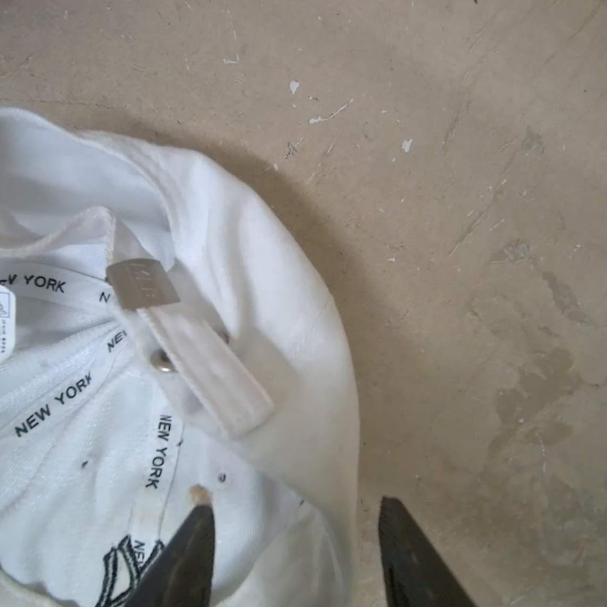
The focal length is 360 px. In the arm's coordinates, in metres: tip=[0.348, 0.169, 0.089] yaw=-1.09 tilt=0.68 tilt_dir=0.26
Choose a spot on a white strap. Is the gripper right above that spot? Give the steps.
White strap: at (208, 377)
Spot straight below the gripper: (269, 468)
Error right in the image ~ -0.026 m
Error up in the image ~ 0.036 m
Image right, in the arm's axes = (cos(yaw), sin(yaw)) = (cos(-1.09), sin(-1.09)) = (0.462, -0.887)
Image up, in the arm's axes = (-sin(yaw), cos(yaw)) = (0.887, 0.462)
Move = error right * image right + error up * image up = -0.026 * (0.462, -0.887) + 0.036 * (0.887, 0.462) = (0.020, 0.040) m
Target = tip + move = (0.348, 0.169) + (0.020, 0.040) = (0.368, 0.209) m
Distance to move = sqrt(0.020**2 + 0.040**2) = 0.045 m
Lined up (within 0.02 m)? 0.045 >= 0.02, so no
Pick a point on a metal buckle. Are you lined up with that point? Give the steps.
Metal buckle: at (144, 284)
Spot straight below the gripper: (269, 468)
Error right in the image ~ -0.050 m
Error up in the image ~ 0.067 m
Image right, in the arm's axes = (cos(yaw), sin(yaw)) = (cos(-1.09), sin(-1.09)) = (0.462, -0.887)
Image up, in the arm's axes = (-sin(yaw), cos(yaw)) = (0.887, 0.462)
Move = error right * image right + error up * image up = -0.050 * (0.462, -0.887) + 0.067 * (0.887, 0.462) = (0.036, 0.075) m
Target = tip + move = (0.348, 0.169) + (0.036, 0.075) = (0.384, 0.244) m
Distance to move = sqrt(0.036**2 + 0.075**2) = 0.083 m
Lined up (within 0.02 m)? 0.083 >= 0.02, so no
